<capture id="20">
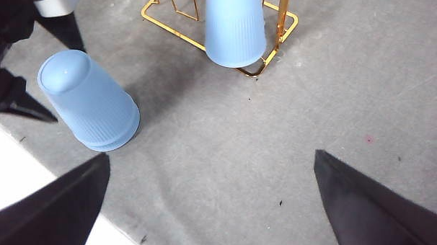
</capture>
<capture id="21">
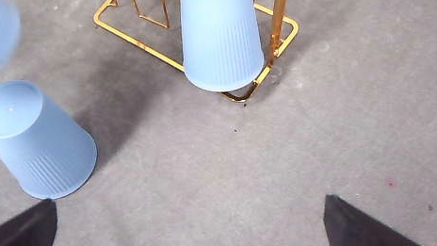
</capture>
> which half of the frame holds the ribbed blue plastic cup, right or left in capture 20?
left
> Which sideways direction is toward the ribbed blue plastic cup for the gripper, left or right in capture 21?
left
